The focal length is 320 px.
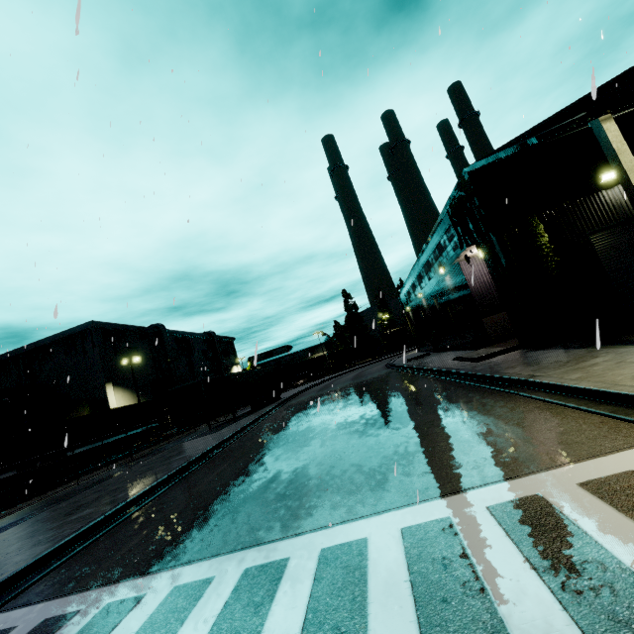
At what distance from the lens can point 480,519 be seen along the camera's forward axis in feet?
11.8

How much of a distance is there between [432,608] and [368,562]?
0.98 m

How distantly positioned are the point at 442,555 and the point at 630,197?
329 inches

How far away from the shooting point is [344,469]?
6.73m

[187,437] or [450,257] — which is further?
[187,437]

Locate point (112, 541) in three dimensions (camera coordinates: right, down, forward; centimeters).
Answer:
(-445, 488, 689)

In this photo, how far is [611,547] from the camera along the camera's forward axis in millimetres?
2688

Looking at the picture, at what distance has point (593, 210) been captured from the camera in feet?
40.6

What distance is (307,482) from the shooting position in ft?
21.7

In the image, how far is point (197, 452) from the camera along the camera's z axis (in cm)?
1443

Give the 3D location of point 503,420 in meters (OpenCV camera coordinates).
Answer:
(3.85, 2.14, 6.54)

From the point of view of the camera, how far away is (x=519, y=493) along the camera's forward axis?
3.86 metres

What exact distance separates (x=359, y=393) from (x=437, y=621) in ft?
55.2

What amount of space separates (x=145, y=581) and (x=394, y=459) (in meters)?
4.55

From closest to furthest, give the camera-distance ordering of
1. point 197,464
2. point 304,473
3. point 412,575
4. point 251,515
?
point 412,575, point 251,515, point 304,473, point 197,464

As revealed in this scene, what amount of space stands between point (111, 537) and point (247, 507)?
3592 millimetres

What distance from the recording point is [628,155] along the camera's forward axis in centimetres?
685

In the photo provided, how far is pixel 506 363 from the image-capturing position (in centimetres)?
1162

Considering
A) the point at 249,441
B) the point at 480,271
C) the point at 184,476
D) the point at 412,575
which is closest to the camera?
the point at 412,575

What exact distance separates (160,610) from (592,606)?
14.5ft

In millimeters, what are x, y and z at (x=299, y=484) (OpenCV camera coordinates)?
(-363, 3517, 6641)

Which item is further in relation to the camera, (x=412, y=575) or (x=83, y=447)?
(x=83, y=447)

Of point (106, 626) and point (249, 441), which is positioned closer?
point (106, 626)
